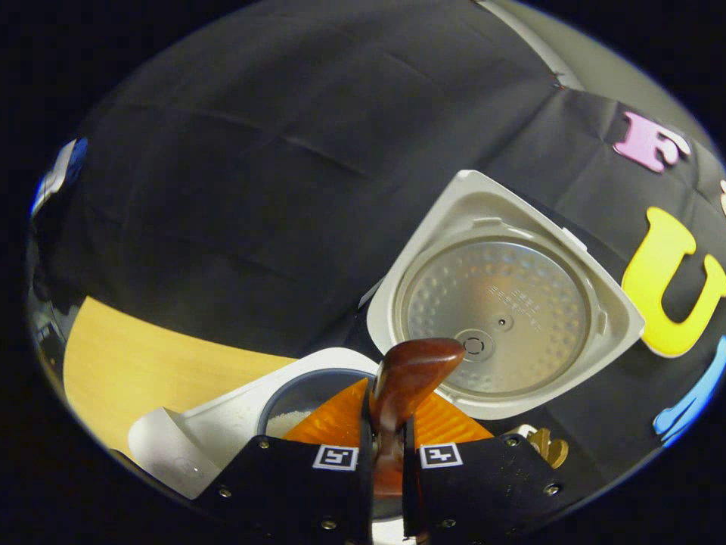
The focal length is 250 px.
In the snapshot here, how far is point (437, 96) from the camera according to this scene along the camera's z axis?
0.481m

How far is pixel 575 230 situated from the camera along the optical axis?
0.373 m

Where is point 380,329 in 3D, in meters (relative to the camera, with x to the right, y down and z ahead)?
(0.019, 0.075, 0.276)

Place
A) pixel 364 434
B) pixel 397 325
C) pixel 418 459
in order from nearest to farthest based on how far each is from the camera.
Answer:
pixel 418 459 < pixel 364 434 < pixel 397 325

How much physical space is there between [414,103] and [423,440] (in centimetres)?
74.4

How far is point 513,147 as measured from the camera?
0.481 m

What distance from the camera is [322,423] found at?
0.086 meters

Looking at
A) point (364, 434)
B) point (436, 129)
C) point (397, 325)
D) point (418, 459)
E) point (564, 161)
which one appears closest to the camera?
point (418, 459)

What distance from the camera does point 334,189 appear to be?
23.87 inches

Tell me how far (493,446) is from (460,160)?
0.687m

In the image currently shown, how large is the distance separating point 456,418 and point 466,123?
0.721 m

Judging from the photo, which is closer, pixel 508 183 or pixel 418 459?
pixel 418 459

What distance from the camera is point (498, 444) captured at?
0.056 m

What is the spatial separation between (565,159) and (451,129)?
1.062 ft

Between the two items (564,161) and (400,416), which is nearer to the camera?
(400,416)

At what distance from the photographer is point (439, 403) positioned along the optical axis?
0.099m

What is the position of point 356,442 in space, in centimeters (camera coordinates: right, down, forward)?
(-0.4, 7.5, 7.4)

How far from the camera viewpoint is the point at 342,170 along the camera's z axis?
586 mm

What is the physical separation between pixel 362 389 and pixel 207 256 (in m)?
0.608

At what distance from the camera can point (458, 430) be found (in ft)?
0.249

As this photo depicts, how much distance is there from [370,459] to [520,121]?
79.1 centimetres

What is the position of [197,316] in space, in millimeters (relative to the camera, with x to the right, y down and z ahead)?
(-459, 132, 546)
